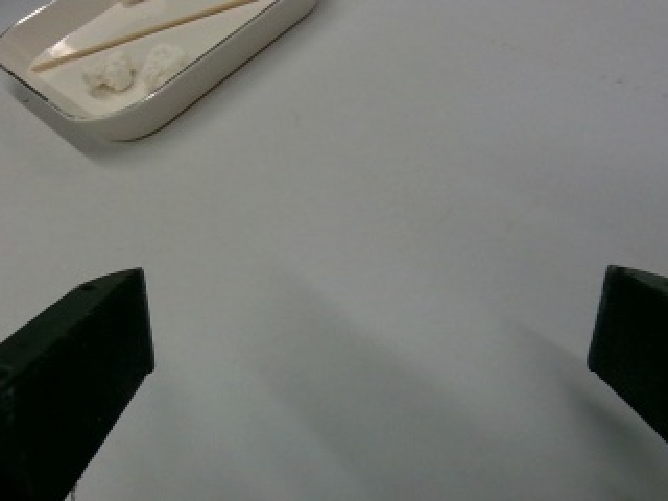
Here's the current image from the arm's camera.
What depth would a depth sensor at the camera report for pixel 355,21?
[a] 21.7 cm [b] 43.7 cm
a

Pixel 637,205 closer than pixel 416,49?
[a] No [b] Yes
b

How far back from the lens is pixel 84,209?
[a] 34.3 cm [b] 9.3 cm [c] 17.8 cm
c

At what distance from the camera does pixel 397,270 appear?
[a] 19.1 cm [b] 39.4 cm [c] 27.4 cm [d] 13.3 cm
d

I'd like the distance from the camera to pixel 287,234.
[a] 14.9 cm [b] 8.9 cm
a

For this image, is pixel 403,74 less than 38 cm away from the camera?
[a] No [b] Yes
b

How far do you reckon pixel 84,209 is from pixel 637,205?
[a] 19.2 cm [b] 11.6 cm
a

Distance of pixel 287,234 relative to pixel 397,270?
[a] 3.9 cm [b] 5.5 cm
a

